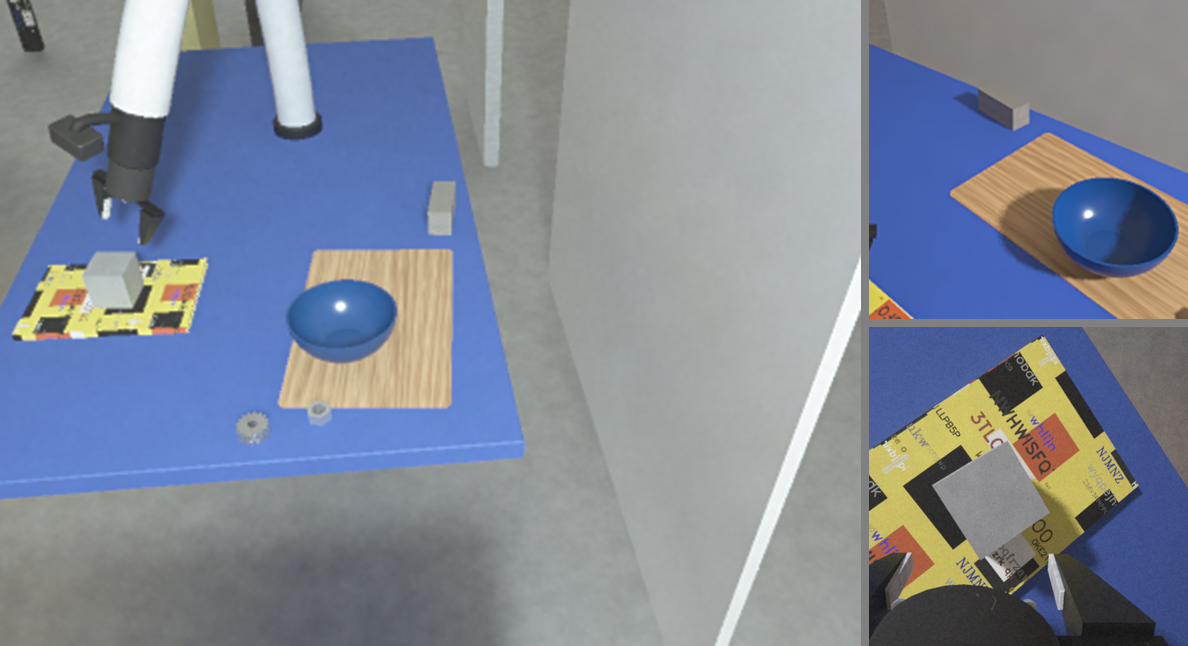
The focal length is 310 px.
[request] So how far is the book at <950, 437> from the spot at pixel <891, 410> (cm)? Return JSON.
[reply] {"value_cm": 4.9}
[request] So how far is the spot at pixel <935, 379> from the block at <991, 499> (cm)? Return JSON.
[reply] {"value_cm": 11.6}
[request] So how far is the spot at pixel <912, 378> from the spot at pixel <1165, 611> (cm)? Return JSON.
[reply] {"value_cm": 31.3}
[request] So how far is the spot at pixel <886, 441> from the spot at pixel <961, 535> (cm)? Return JSON.
[reply] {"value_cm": 9.0}
[request] between the block at <991, 499> and the spot at pixel <935, 379> which is further from camera
Return JSON.
[reply] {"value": "spot at pixel <935, 379>"}
